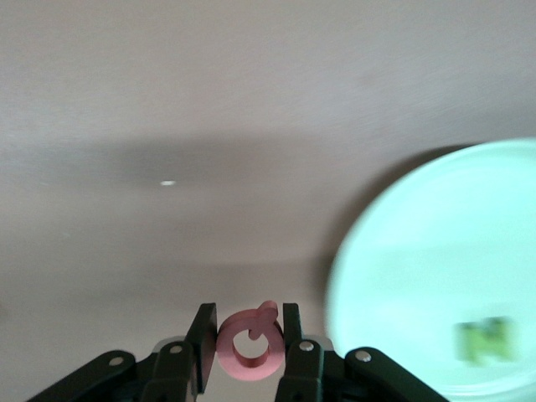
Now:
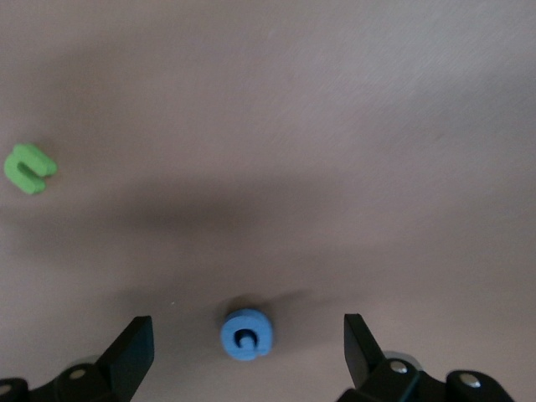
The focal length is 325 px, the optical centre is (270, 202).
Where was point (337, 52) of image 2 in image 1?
[110, 262]
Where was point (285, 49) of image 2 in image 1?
[72, 251]
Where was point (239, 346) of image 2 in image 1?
out of view
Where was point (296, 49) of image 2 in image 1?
[80, 253]
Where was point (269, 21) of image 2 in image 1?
[61, 228]
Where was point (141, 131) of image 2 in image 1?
out of view
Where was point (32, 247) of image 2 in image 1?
out of view
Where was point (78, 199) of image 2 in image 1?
out of view
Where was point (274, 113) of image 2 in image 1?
[60, 291]
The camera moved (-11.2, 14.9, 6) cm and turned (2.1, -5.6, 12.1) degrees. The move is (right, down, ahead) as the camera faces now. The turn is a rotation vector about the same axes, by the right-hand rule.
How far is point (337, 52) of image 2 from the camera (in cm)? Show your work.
In image 1: (110, 262)
Lens distortion: small
Without the rotation = (110, 262) rotated by (-2.1, 5.6, -12.1) degrees = (163, 300)
Parallax in y = 300 - 52 = 248 px
Pixels from centre = 300 - 202 = 98 px
Depth = (focal length * move down - pixels from centre * move ahead) / parallax = (325 * 14.9 - 98 * 6) / 248 = (4842.5 - 588) / 248 = 4254.5 / 248 = 17.2 cm
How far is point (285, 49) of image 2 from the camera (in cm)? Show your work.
In image 1: (72, 251)
Lens distortion: small
Without the rotation = (72, 251) rotated by (-2.1, 5.6, -12.1) degrees = (127, 296)
Parallax in y = 296 - 49 = 247 px
Pixels from centre = 296 - 202 = 94 px
Depth = (focal length * move down - pixels from centre * move ahead) / parallax = (325 * 14.9 - 94 * 6) / 247 = (4842.5 - 564) / 247 = 4278.5 / 247 = 17.3 cm
